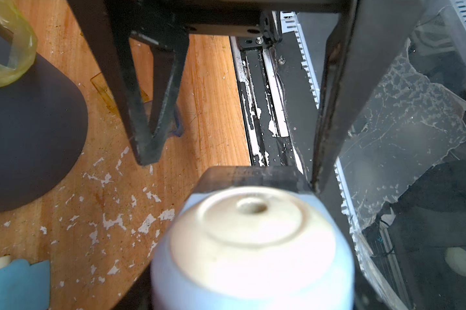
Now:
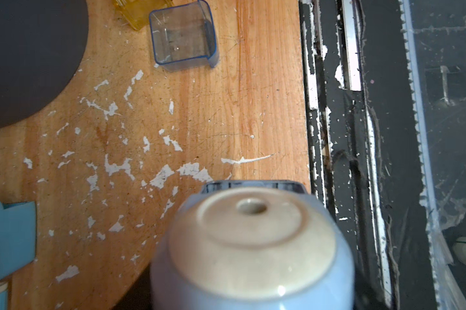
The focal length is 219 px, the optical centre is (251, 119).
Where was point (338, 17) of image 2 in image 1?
[267, 86]
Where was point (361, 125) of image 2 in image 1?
[291, 161]
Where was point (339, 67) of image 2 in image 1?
[271, 121]
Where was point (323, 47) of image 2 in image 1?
[258, 109]
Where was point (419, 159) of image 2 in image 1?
[336, 179]
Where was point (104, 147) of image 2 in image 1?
[101, 208]
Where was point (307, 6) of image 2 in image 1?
[244, 83]
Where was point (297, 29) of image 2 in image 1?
[237, 100]
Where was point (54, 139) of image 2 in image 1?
[63, 208]
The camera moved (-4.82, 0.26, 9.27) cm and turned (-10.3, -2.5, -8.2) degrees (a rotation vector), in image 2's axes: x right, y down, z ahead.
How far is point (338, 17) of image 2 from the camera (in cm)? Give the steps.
In image 1: (267, 86)
Lens distortion: small, but non-square pixels can throw off triangulation
Depth ≈ 24.8 cm
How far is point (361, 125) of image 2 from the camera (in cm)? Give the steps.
In image 1: (291, 161)
Lens distortion: small
Corrected for the turn = (291, 161) rotated by (10.3, 2.5, 8.2) degrees = (296, 127)
Shift in x = 296 - 361 = -65 px
Pixels from centre = 296 - 251 = 45 px
Depth = (focal length * move right - pixels from centre * move ahead) / shift = (219 * (-4.82) - 45 * 9.27) / (-65) = (-1055.58 - 417.15) / (-65) = -1472.73 / (-65) = 22.7 cm
